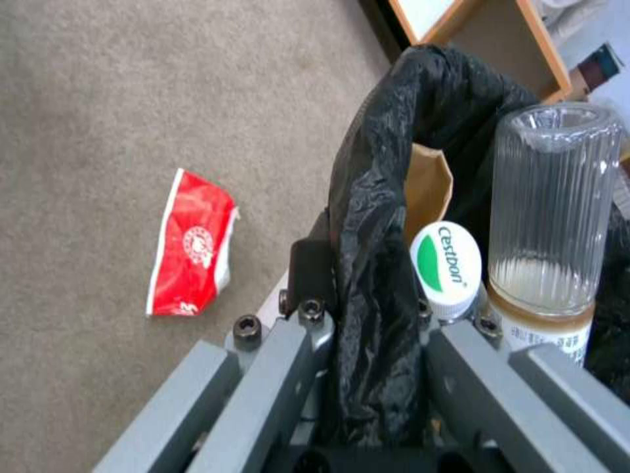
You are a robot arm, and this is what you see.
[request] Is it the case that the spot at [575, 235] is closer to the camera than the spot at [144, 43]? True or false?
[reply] true
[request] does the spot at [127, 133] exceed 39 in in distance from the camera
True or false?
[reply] false
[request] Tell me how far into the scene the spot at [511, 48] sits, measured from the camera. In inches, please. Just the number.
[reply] 36.7
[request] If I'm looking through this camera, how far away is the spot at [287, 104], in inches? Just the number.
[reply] 27.3
